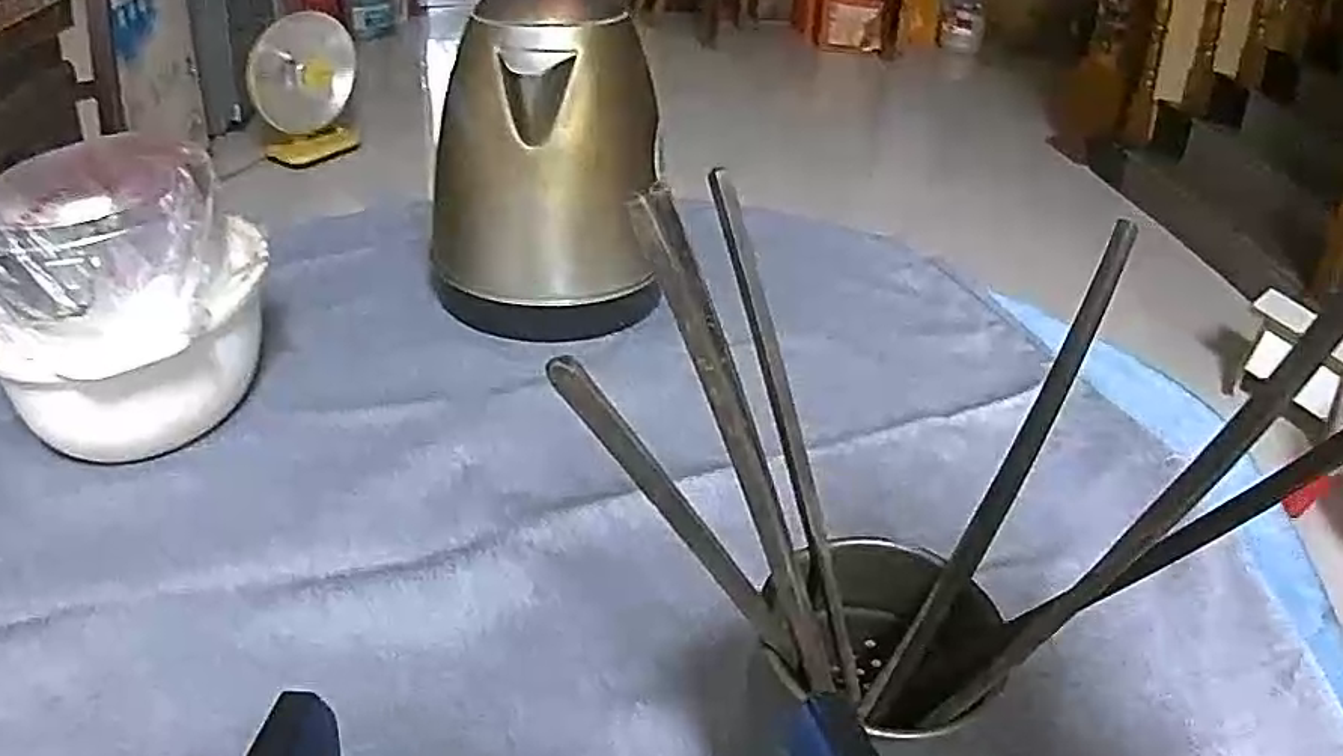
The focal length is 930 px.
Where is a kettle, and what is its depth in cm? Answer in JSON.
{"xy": [544, 157], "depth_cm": 51.0}
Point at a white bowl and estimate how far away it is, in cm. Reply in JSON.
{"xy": [151, 408], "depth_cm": 45.8}
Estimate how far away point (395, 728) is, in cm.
35.5
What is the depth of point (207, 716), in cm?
35.6
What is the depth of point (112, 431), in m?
0.457
